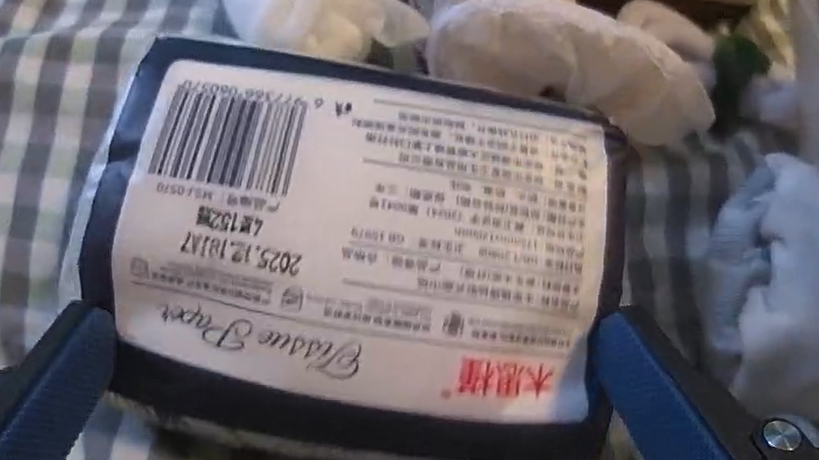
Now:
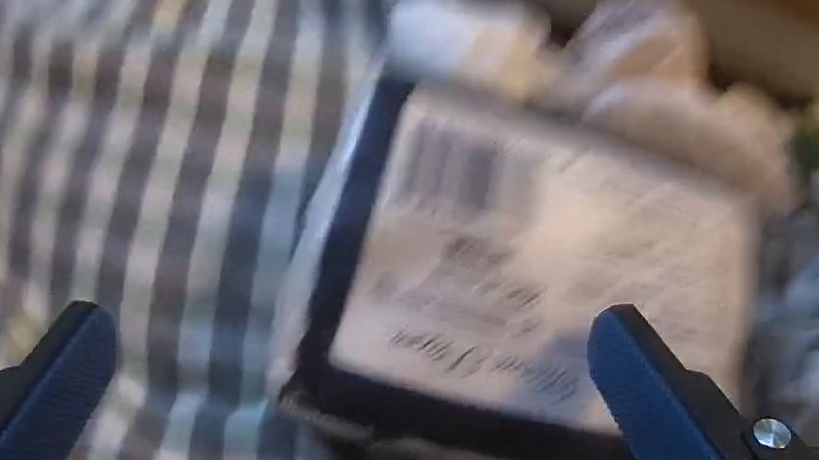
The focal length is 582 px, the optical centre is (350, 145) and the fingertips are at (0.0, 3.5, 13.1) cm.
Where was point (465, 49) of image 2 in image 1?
[273, 2]
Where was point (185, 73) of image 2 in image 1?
[26, 65]
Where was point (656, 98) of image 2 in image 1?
[501, 10]
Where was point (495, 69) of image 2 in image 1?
[309, 18]
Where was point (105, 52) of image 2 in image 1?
out of view
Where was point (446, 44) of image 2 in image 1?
[256, 1]
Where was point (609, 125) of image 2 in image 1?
[447, 55]
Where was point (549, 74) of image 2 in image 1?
[387, 15]
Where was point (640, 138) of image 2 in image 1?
[487, 61]
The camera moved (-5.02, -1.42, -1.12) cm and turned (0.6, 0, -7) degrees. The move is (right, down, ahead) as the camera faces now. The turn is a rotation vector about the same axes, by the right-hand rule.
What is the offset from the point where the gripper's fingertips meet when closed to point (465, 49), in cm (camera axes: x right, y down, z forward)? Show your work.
Same point in image 1: (273, 2)
Lens distortion: small
Corrected for the turn = (273, 2) rotated by (-0.6, 0, 7) degrees = (291, 0)
Shift in x = 291 − 465 = -174 px
Pixels from centre = 291 − 350 = -59 px
Depth = (focal length × move right − pixels from centre × move ahead) ÷ shift = (582 × (-5.02) − (-59) × (-1.12)) ÷ (-174) = (-2921.64 − 66.08) ÷ (-174) = -2987.72 ÷ (-174) = 17.2 cm
Right of the camera = (x − centre x) × depth ÷ focal length = (465 − 350) × 17.2 ÷ 582 = 3.4 cm
Down from the camera = (y − centre y) × depth ÷ focal length = (49 − 145) × 17.2 ÷ 582 = -2.8 cm
Offset = (right, down, depth) − fingertips = (3.4, -2.8, 17.2) − (0.0, 3.5, 13.1) = (3.4, -6.3, 4.1) cm
Between the fingers? no
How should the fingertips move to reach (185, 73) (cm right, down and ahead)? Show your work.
Same point in image 1: (26, 65)
Lens distortion: too large to triangulate
Depth by eye ≈ 18.4 cm
Right of the camera ≈ -5.4 cm
Down from the camera ≈ -2.4 cm
Offset = (right, down, depth) − fingertips = (-5.4, -2.4, 18.4) − (0.0, 3.5, 13.1) = (-5.4, -5.9, 5.3) cm
Between the fingers? no
